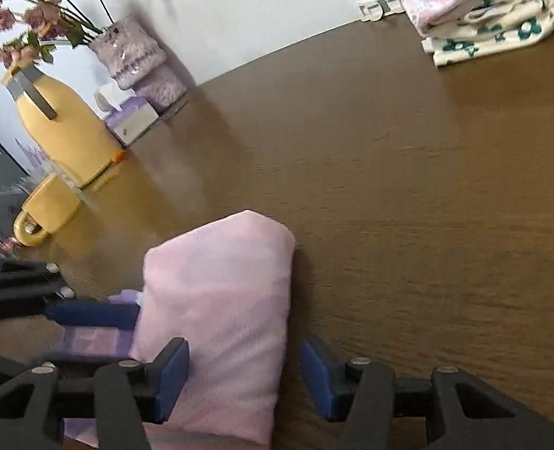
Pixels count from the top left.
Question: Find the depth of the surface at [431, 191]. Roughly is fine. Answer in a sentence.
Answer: The surface at [431, 191] appears at a camera distance of 21 cm.

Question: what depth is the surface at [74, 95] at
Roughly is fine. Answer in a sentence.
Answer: The surface at [74, 95] lies at roughly 75 cm from the camera.

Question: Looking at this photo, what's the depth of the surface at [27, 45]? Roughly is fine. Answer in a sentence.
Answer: The range from the camera to the surface at [27, 45] is 76 cm.

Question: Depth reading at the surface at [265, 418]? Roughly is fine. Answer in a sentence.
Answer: The image puts the surface at [265, 418] at a depth of 13 cm.

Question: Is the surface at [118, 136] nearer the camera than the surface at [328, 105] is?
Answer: No

